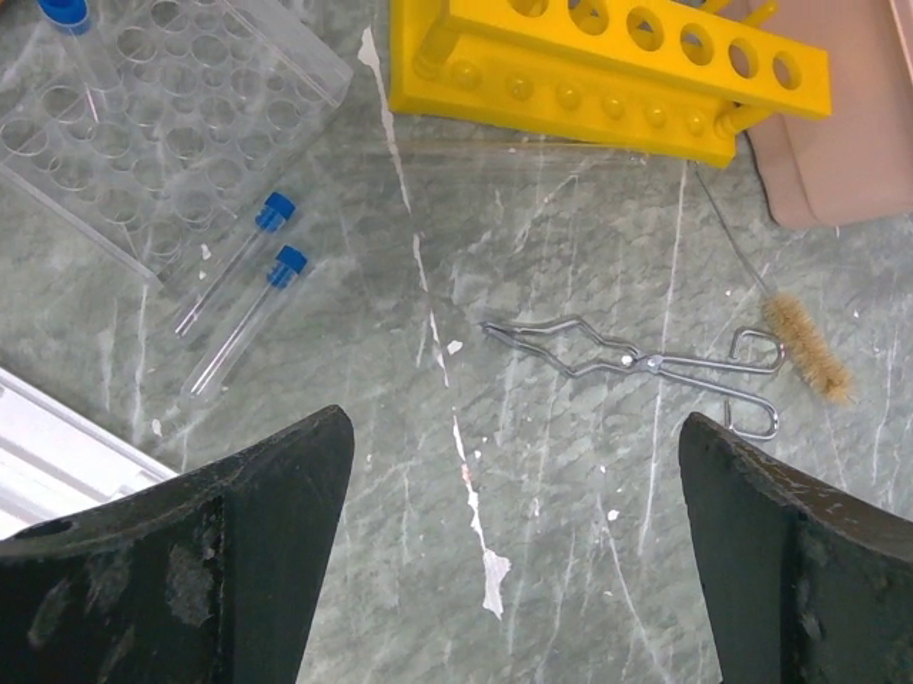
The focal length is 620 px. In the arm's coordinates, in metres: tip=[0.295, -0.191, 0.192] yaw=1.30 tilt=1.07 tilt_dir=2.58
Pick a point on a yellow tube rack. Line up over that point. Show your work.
Yellow tube rack: pixel (568, 81)
Spot straight below the gripper: (361, 414)
Offset right in the image ≈ 0.106 m
Offset up in the image ≈ 0.197 m
Image right, in the arm's axes = (cos(yaw), sin(yaw)) = (cos(1.30), sin(1.30)) = (0.267, 0.964)
Image up, in the arm's axes = (-sin(yaw), cos(yaw)) = (-0.964, 0.267)
Move = offset right × image right + offset up × image up = 0.106 × (0.267, 0.964) + 0.197 × (-0.964, 0.267) = (-0.162, 0.155) m
Target = tip + move = (0.295, -0.191) + (-0.162, 0.155) = (0.133, -0.036) m
Length of the move = √((-0.162)² + 0.155²) = 0.224 m
Already lined up (within 0.02 m)? 0.224 ≥ 0.02, so no
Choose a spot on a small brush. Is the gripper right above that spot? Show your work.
Small brush: pixel (823, 371)
Spot straight below the gripper: (361, 414)
Offset right in the image ≈ 0.316 m
Offset up in the image ≈ 0.034 m
Image right, in the arm's axes = (cos(yaw), sin(yaw)) = (cos(1.30), sin(1.30)) = (0.267, 0.964)
Image up, in the arm's axes = (-sin(yaw), cos(yaw)) = (-0.964, 0.267)
Move = offset right × image right + offset up × image up = 0.316 × (0.267, 0.964) + 0.034 × (-0.964, 0.267) = (0.052, 0.314) m
Target = tip + move = (0.295, -0.191) + (0.052, 0.314) = (0.347, 0.123) m
Length of the move = √(0.052² + 0.314²) = 0.318 m
Lined up (within 0.02 m)? 0.318 ≥ 0.02, so no
